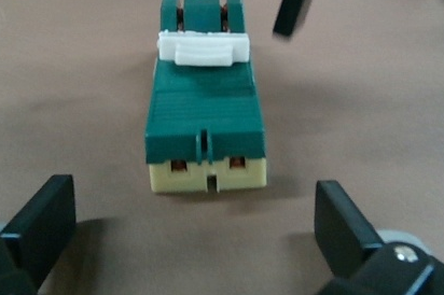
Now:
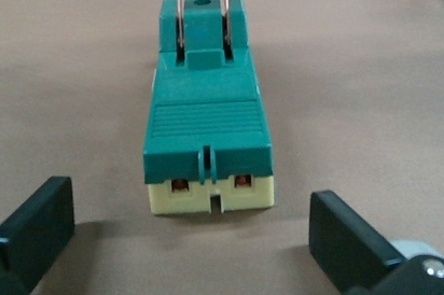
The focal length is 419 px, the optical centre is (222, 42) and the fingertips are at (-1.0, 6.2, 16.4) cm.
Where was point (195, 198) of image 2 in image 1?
[193, 178]
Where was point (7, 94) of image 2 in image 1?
[14, 80]
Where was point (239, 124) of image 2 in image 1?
[235, 109]
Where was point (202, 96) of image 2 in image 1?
[200, 83]
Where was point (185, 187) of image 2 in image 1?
[184, 168]
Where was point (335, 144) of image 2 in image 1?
[326, 130]
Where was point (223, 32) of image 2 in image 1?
[222, 23]
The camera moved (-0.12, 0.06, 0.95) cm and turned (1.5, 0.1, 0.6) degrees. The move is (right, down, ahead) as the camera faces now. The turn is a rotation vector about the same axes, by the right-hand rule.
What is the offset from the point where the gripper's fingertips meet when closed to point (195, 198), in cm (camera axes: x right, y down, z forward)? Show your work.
Same point in image 1: (193, 178)
Lens distortion: small
With the camera's turn undone = (193, 178) rotated by (-1.5, -0.1, -0.6) degrees = (193, 191)
Disparity in y = 191 − 198 = -7 px, too small to triangulate
Estimated depth ≈ 14.4 cm
Right of the camera = (x − centre x) × depth ÷ focal length = (195 − 222) × 14.4 ÷ 419 = -0.9 cm
Down from the camera = (y − centre y) × depth ÷ focal length = (198 − 42) × 14.4 ÷ 419 = 5.4 cm
Offset = (right, down, depth) − fingertips = (-0.9, 5.4, 14.4) − (-1.0, 6.2, 16.4) = (0.1, -0.8, -2.0) cm
Between the fingers? yes
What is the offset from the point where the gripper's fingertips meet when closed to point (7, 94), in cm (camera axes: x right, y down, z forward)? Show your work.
Same point in image 1: (14, 80)
Lens distortion: small
With the camera's turn undone = (14, 80) rotated by (-1.5, -0.1, -0.6) degrees = (13, 93)
Disparity in x = 13 − 7 = 6 px, too small to triangulate
Estimated depth ≈ 22.5 cm
Right of the camera ≈ -11.7 cm
Down from the camera ≈ 2.8 cm
Offset = (right, down, depth) − fingertips = (-11.7, 2.8, 22.5) − (-1.0, 6.2, 16.4) = (-10.7, -3.4, 6.1) cm
Between the fingers? no
